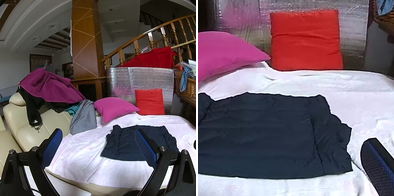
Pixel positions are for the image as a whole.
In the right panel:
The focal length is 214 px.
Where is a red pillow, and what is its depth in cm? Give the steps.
Pixel: (305, 41)
Opposite edges: (270, 41), (339, 39)
Size in pixels = sqrt((339 - 270)^2 + (41 - 39)^2) = 69 px
Real size: about 39.6 cm
Depth = focal length * real size / size in pixels = 214 * 39.6 / 69 = 122.8 cm
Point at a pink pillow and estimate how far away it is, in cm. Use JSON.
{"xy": [211, 55], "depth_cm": 85.8}
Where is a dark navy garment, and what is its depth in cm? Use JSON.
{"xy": [263, 135], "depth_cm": 54.1}
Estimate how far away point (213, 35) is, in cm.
97.1
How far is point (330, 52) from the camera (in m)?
1.134
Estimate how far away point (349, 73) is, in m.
1.016
